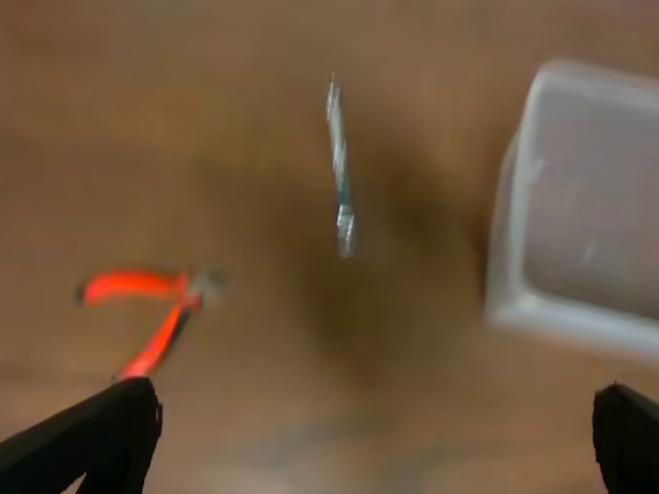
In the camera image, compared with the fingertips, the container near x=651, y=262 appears higher.
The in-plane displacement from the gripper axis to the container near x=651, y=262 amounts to 0.24 m right and 0.11 m down.
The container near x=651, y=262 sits 0.37 m from the gripper's fingertips.
